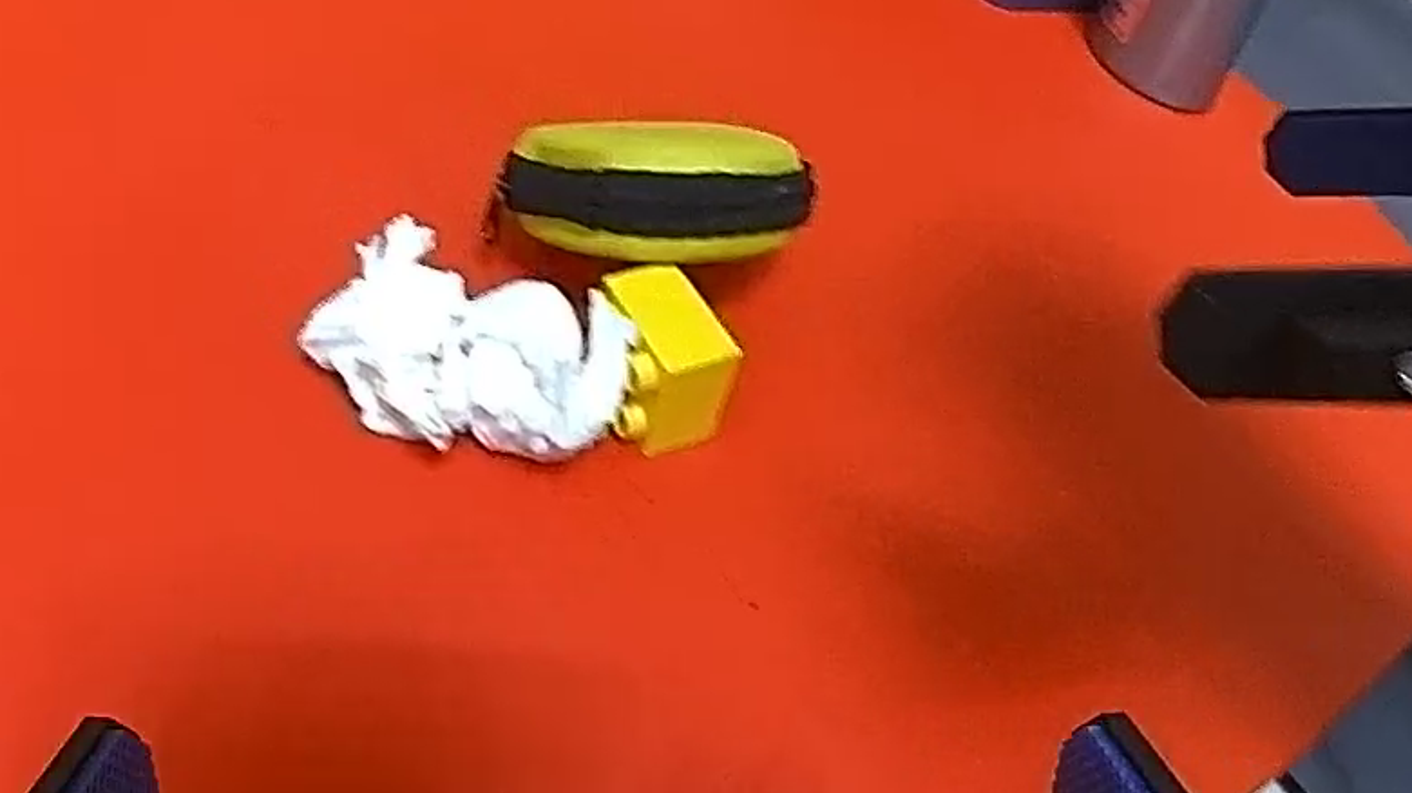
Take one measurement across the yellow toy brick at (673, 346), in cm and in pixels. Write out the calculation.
Real span ≈ 4.3 cm
Edge pixels: (666, 266), (683, 447)
Apparent span = sqrt((683 - 666)^2 + (447 - 266)^2) = 182 px
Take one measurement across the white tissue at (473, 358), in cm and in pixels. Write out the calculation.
Real span ≈ 7.2 cm
Edge pixels: (328, 298), (613, 416)
Apparent span = sqrt((613 - 328)^2 + (416 - 298)^2) = 308 px
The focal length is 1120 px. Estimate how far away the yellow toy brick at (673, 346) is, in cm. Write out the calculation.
Distance = focal length * real span / apparent span = 1120 * 4.3 / 182 = 26.5 cm
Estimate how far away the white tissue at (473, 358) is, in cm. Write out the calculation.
Distance = focal length * real span / apparent span = 1120 * 7.2 / 308 = 26.2 cm
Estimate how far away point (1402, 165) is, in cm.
18.4
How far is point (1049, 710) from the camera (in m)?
0.238
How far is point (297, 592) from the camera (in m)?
0.229
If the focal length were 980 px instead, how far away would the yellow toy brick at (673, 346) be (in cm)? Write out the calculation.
Distance = focal length * real span / apparent span = 980 * 4.3 / 182 = 23.2 cm
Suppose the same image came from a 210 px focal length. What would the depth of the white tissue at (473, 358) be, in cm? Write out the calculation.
Distance = focal length * real span / apparent span = 210 * 7.2 / 308 = 4.9 cm
